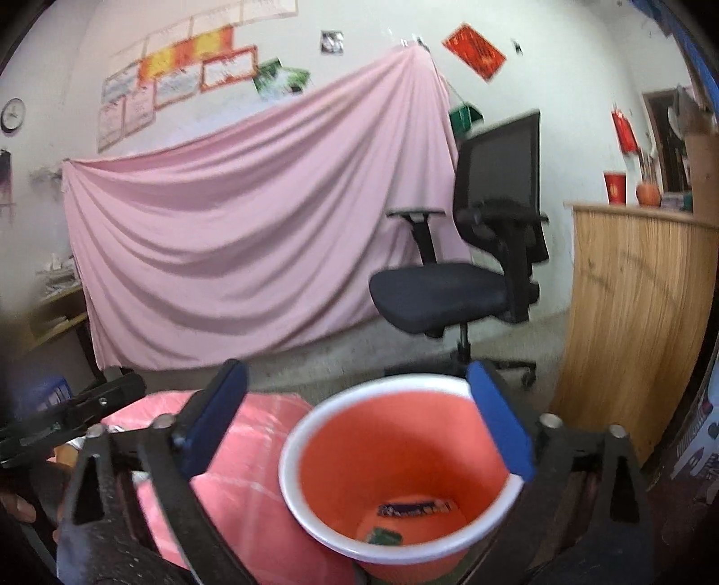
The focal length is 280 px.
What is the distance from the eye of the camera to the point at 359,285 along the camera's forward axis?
1086mm

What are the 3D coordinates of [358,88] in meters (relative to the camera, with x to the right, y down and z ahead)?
(0.017, -0.821, 0.934)

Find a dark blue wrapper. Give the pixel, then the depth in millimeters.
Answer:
(414, 509), 379 millimeters

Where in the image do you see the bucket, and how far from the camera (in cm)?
(288, 464), 25.4 cm

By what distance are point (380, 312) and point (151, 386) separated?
50.53 inches

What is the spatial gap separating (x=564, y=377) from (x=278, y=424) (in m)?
0.71

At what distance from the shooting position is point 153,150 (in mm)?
835

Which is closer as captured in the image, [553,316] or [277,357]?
[277,357]

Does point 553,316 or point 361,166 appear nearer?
point 361,166

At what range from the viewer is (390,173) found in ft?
3.31

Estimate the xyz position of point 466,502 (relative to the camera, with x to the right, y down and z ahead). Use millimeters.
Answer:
(186, 359, 327)

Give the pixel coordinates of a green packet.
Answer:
[384,536]

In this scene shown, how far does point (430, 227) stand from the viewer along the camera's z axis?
3.382ft

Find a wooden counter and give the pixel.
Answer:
(629, 315)

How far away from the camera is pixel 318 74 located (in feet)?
3.05

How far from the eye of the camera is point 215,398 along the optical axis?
0.263 feet

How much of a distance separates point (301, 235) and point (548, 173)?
137.9 cm

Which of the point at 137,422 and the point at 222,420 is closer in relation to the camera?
the point at 222,420

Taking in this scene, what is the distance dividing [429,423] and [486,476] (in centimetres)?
12.2

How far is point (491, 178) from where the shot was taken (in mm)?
766

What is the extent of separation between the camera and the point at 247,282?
1.03 meters
